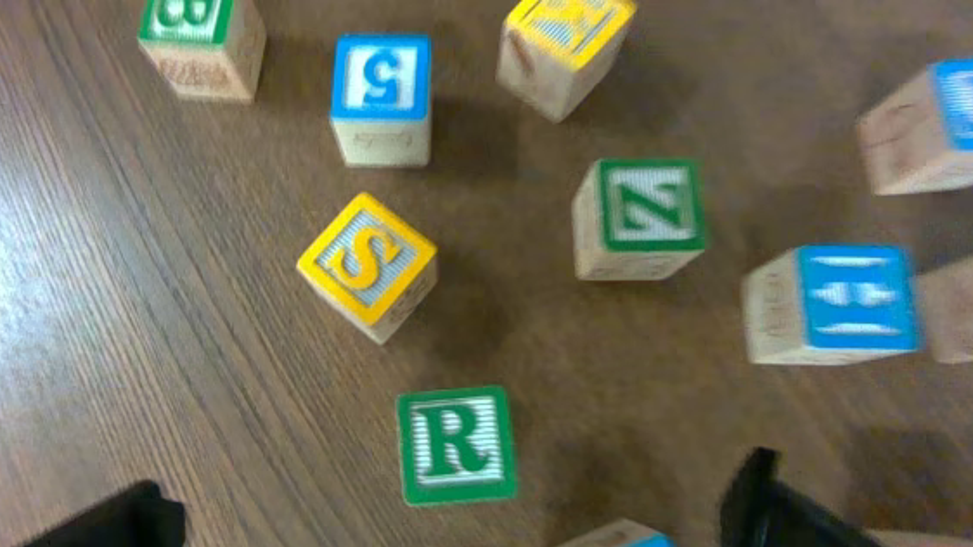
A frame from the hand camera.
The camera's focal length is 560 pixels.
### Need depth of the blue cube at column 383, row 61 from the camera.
17.9 centimetres from the camera.

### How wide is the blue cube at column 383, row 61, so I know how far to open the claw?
About 3.1 centimetres across.

